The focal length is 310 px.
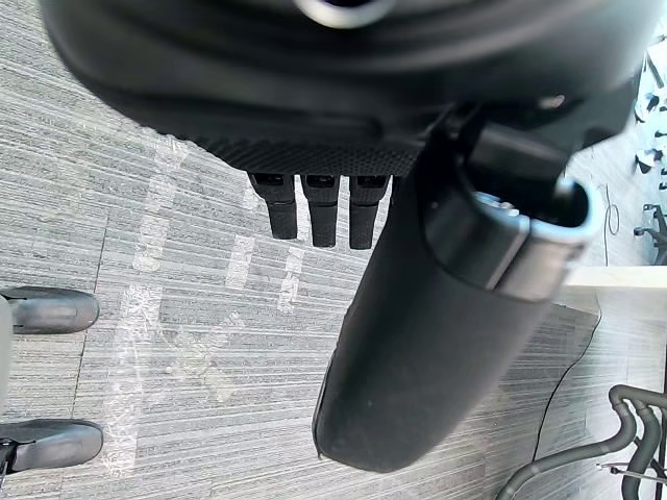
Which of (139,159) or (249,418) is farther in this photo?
(249,418)

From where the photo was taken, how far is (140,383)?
53.8 cm

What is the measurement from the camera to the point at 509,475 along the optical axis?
125.0 cm

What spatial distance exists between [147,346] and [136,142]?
35.5cm

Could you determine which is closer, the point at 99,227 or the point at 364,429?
the point at 364,429

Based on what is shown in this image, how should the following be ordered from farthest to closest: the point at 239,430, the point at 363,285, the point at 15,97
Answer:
the point at 239,430 → the point at 15,97 → the point at 363,285

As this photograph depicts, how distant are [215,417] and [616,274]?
105.7cm

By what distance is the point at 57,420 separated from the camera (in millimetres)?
469

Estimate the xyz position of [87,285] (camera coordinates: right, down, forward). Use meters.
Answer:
(-0.416, 0.034, 0.492)

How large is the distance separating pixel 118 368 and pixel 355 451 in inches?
23.92

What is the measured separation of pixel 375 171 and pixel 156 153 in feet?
1.971

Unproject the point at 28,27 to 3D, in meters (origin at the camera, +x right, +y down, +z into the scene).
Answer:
(-0.487, -0.361, 0.447)

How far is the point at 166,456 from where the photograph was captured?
21.97 inches

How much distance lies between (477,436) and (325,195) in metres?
1.279

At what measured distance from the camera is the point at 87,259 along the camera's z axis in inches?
19.38

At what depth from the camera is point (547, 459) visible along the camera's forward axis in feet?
3.597

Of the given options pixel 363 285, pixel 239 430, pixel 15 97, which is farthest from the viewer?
pixel 239 430

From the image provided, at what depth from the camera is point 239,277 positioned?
0.636 m

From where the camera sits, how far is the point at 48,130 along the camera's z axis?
0.465 m

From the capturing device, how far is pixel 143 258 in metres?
0.539

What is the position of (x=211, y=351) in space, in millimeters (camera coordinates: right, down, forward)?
(-268, 170, 605)

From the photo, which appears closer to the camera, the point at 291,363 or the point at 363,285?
the point at 363,285

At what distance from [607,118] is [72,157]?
65.9 cm
